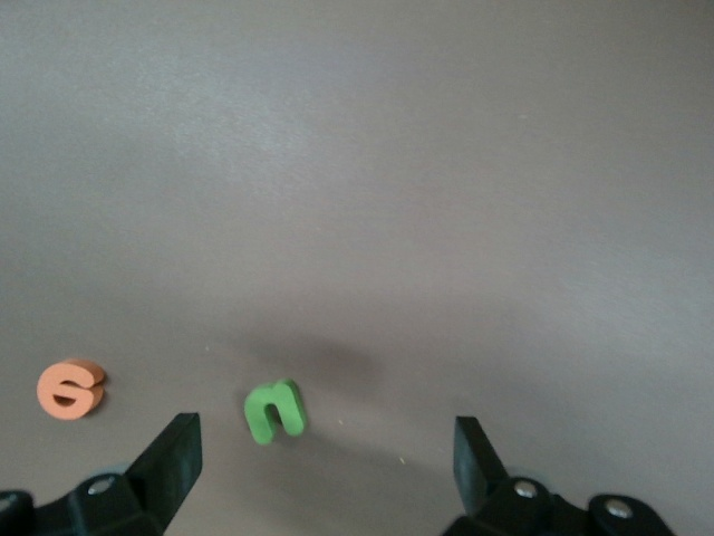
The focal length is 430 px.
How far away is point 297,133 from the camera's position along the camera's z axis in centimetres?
18.7

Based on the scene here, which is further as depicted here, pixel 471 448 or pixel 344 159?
pixel 344 159

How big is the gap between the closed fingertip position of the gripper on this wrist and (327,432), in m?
0.036

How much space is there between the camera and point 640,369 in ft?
0.632

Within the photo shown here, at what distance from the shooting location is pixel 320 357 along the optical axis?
0.194 meters

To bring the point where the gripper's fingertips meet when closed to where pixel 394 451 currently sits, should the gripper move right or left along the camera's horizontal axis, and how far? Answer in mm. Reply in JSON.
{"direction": "right", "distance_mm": 27}

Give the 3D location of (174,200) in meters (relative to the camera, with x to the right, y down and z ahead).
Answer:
(-0.082, -0.031, 0.190)

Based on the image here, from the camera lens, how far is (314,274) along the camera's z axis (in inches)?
7.52

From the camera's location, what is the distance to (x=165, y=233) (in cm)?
19.1

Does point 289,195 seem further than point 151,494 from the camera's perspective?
Yes

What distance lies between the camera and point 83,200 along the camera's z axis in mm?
190

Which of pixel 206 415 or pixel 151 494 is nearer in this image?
pixel 151 494

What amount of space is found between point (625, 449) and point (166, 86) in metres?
0.262

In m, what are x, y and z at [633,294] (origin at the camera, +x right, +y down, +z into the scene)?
(0.122, 0.011, 0.191)

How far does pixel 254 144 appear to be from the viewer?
0.188 m

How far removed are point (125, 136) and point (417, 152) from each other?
128mm

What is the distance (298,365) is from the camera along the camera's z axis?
19.4 cm

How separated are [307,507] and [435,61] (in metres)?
0.208

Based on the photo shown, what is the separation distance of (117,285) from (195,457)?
91mm

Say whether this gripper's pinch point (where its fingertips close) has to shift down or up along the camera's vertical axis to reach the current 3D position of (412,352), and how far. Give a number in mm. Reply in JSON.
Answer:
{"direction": "up", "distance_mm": 23}

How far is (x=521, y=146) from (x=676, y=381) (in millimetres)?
127

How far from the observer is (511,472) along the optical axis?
0.196 metres

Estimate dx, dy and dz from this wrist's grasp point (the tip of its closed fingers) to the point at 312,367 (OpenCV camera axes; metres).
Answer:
(-0.010, -0.016, 0.030)

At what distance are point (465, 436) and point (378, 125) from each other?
5.05 inches

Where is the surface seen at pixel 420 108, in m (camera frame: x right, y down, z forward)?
(0.026, -0.069, 0.186)
